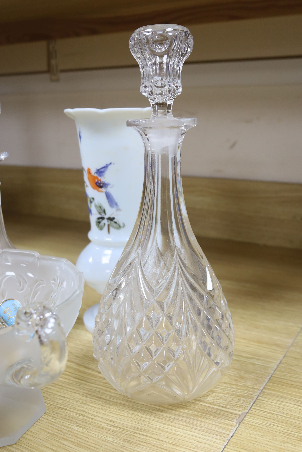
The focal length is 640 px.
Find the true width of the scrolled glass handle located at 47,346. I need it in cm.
3.3 centimeters

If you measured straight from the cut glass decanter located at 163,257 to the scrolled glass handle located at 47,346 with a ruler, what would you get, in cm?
15.1 centimeters

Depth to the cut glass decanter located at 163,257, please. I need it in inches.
20.9 inches

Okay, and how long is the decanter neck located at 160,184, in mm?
110 millimeters

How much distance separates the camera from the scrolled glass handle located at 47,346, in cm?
41.1 centimeters

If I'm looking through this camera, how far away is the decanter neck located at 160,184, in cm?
52.2 centimeters

